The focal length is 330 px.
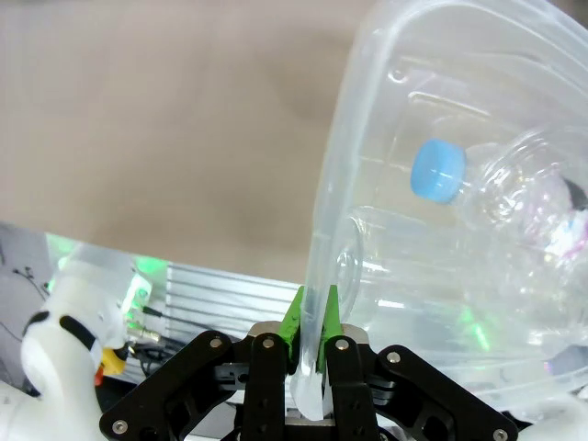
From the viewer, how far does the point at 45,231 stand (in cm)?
33.5

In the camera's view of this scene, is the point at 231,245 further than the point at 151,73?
Yes

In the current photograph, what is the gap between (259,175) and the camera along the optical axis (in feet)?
1.070

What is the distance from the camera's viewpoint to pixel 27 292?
1454 mm

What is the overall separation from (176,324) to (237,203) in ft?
1.193

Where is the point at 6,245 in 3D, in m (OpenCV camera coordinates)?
(-1.538, 0.110, 1.306)

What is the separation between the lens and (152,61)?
26.4 centimetres

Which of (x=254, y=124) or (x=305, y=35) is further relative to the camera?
(x=254, y=124)

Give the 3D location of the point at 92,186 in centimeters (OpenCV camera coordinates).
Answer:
(-21.9, -4.3, 31.6)

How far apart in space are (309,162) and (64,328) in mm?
365

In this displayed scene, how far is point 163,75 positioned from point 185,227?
16.0 centimetres

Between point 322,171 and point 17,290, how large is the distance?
2038mm

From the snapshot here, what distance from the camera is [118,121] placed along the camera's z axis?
0.943 feet

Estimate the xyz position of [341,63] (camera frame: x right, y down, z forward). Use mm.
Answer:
(44, -149, 281)

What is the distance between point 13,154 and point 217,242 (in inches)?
10.87

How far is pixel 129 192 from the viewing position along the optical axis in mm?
323

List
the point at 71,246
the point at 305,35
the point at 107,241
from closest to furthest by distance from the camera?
the point at 305,35, the point at 107,241, the point at 71,246

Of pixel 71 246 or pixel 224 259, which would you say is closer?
pixel 224 259

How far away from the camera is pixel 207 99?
11.31 inches

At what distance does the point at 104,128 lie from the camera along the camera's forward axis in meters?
0.288

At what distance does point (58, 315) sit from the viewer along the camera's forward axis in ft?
1.153

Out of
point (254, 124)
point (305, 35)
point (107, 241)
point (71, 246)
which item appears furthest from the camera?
point (71, 246)

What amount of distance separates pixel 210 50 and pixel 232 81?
1.41 inches
